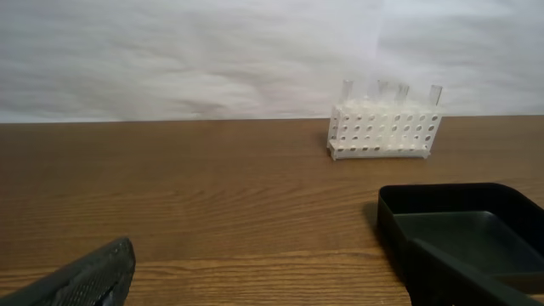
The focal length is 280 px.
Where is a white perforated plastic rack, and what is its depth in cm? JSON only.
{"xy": [382, 127], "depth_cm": 46.7}
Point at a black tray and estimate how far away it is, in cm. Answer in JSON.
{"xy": [477, 220], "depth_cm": 35.7}
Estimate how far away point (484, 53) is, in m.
0.60
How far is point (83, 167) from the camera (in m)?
0.45
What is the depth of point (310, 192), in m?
0.41
